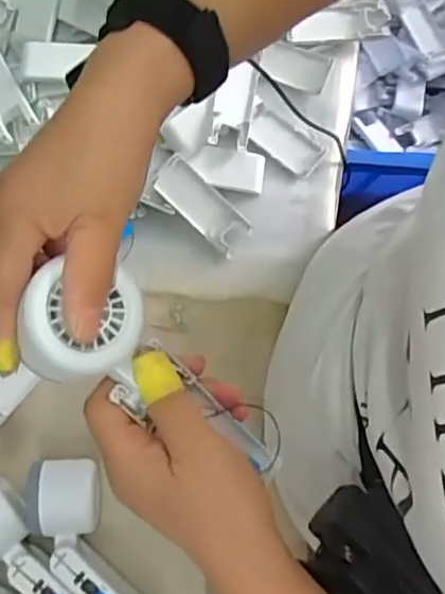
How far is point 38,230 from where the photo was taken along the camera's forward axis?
280 millimetres

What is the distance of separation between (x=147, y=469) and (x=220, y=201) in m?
0.341

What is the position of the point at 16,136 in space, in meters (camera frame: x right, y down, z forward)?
(-0.190, -0.148, 0.561)

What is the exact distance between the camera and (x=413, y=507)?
10.36 inches

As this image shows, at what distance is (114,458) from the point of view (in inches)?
11.87

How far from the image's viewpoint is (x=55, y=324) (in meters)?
0.284

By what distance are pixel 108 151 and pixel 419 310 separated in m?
0.148

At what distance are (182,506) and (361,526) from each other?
0.092 metres

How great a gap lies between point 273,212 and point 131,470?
0.367 meters

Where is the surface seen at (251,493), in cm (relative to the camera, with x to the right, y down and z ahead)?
(1.2, 9.1, 30.1)

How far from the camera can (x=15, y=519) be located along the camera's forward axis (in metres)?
0.508

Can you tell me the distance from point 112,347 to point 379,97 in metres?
0.679

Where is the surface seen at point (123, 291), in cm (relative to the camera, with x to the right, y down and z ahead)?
(-4.9, -0.3, 30.2)

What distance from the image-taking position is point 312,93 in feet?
2.068

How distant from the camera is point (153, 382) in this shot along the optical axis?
302mm

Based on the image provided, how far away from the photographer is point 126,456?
29.9 cm

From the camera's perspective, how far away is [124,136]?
27.8 centimetres

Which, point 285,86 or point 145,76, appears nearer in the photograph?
point 145,76

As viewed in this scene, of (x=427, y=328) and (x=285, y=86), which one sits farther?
(x=285, y=86)

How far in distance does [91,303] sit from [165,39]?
126 mm
